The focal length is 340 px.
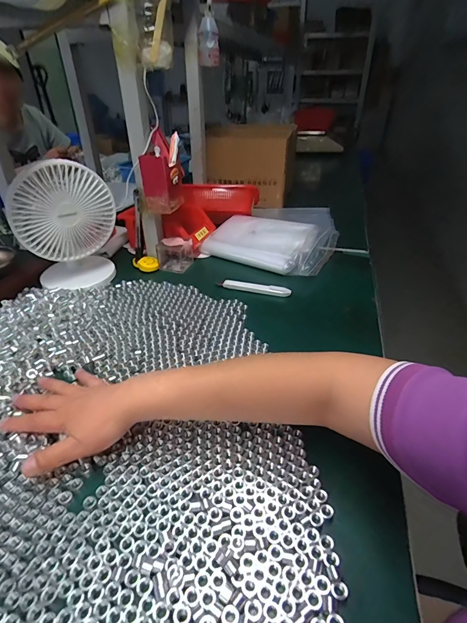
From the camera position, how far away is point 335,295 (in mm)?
625

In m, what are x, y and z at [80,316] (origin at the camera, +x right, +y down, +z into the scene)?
(-0.248, 0.009, 0.554)

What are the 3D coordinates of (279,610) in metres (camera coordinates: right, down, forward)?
(0.034, 0.219, 0.251)

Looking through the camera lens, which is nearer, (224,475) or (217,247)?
(224,475)

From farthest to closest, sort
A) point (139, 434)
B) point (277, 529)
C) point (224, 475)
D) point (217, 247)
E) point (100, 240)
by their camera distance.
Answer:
point (217, 247) → point (100, 240) → point (139, 434) → point (224, 475) → point (277, 529)

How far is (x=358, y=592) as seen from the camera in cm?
26.2

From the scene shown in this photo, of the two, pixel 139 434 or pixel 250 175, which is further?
pixel 250 175

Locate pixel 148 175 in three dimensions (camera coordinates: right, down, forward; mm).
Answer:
(-149, -240, 603)

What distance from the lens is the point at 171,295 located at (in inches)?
24.06

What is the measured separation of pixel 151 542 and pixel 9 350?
1.084 feet

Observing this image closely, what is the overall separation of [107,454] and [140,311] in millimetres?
263

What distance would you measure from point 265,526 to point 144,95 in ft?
2.152

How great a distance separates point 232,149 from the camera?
91.8cm

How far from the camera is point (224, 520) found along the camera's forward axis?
0.990 feet

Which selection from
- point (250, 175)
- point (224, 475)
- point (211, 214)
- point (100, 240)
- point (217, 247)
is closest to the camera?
point (224, 475)

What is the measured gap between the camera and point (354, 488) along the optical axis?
0.320m

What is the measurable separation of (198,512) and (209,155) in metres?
0.880

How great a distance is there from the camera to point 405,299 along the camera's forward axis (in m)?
1.618

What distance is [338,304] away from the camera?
1.985 feet

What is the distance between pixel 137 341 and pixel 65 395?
0.137 m

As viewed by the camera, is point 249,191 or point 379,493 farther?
point 249,191

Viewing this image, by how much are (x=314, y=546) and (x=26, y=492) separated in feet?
0.883

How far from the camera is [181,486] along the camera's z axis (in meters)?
0.328
